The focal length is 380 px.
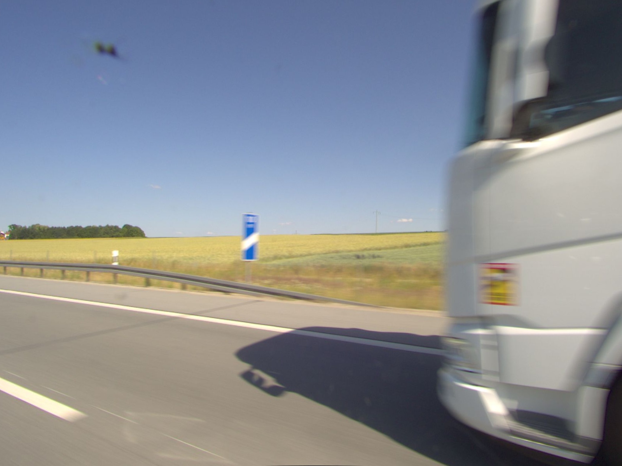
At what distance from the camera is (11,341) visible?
595 cm

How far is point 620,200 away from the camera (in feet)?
6.71

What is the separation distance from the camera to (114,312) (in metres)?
8.50

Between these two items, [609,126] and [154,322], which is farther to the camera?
[154,322]

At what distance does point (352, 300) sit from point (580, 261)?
9326mm

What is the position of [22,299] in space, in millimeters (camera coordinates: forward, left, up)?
(10537, 7959, -1767)

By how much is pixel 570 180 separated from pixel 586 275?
0.55m

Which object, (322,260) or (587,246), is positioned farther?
(322,260)

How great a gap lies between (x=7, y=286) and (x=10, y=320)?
7970mm

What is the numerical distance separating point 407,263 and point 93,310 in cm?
2192

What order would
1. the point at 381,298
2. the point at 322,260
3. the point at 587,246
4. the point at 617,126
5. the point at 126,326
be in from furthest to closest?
the point at 322,260
the point at 381,298
the point at 126,326
the point at 587,246
the point at 617,126

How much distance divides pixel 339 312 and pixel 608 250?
666cm

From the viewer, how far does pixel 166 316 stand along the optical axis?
7996 mm

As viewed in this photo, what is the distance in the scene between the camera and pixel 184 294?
11647 mm

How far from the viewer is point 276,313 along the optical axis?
8.29 m

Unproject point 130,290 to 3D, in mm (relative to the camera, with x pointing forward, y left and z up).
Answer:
(12549, 5961, -1826)

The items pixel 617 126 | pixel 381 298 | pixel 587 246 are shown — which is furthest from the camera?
pixel 381 298

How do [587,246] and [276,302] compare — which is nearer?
[587,246]

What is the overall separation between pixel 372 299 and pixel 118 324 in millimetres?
6608

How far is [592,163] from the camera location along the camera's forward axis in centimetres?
214

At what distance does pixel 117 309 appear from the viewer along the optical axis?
29.0 feet

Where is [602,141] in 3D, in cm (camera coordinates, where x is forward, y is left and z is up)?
(211, -161, 49)

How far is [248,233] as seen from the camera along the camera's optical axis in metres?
12.5
